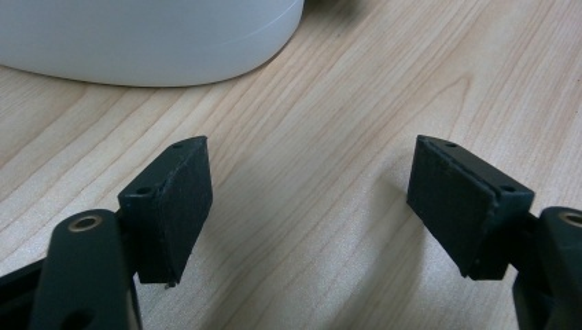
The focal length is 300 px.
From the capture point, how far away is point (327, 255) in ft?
0.321

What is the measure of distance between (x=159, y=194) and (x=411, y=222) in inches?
3.18

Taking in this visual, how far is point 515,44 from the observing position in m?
0.139

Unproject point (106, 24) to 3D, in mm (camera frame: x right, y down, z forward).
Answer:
(-61, -47, 97)

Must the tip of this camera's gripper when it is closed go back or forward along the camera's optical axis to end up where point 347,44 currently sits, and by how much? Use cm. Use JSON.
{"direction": "forward", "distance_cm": 2.6}

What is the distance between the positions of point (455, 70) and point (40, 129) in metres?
0.175

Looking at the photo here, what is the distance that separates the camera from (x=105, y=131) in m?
0.117

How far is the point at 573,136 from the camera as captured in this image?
0.117 metres

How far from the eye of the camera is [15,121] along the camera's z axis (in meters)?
0.119

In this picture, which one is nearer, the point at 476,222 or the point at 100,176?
the point at 476,222

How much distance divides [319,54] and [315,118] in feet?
0.115

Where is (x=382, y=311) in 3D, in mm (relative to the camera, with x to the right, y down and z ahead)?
(28, 45, 91)

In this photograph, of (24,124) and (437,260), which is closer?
(437,260)

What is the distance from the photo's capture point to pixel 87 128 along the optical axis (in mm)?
118

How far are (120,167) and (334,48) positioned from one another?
0.338 ft

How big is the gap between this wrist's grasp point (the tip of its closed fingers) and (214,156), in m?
0.039

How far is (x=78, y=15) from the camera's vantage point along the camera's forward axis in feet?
0.314

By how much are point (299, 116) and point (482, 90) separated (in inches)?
3.16

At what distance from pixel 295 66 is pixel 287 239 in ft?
0.249

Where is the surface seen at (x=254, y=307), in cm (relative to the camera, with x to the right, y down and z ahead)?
(-1.1, 4.3, 9.1)

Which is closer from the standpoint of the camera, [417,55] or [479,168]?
[479,168]

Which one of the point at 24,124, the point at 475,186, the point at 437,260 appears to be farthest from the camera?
the point at 24,124

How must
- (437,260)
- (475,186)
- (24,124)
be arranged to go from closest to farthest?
(475,186) < (437,260) < (24,124)

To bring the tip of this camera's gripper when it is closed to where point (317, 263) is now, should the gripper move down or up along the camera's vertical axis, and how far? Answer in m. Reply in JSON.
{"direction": "down", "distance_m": 0.030}

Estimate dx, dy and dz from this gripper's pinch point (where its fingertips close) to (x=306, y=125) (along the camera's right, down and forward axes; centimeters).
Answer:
(-0.4, -1.8, 0.7)

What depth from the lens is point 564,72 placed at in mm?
132

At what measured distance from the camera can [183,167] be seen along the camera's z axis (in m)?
0.075
